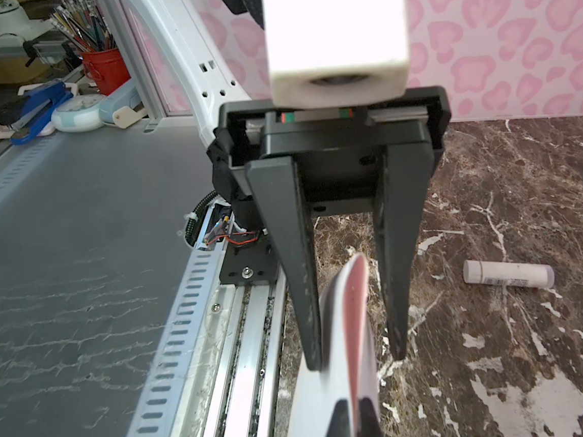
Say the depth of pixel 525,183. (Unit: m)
0.479
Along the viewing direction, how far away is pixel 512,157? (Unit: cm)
52.3
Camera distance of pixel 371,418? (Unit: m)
0.081
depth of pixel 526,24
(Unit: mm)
555
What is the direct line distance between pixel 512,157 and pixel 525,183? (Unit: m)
0.065
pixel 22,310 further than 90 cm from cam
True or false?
false
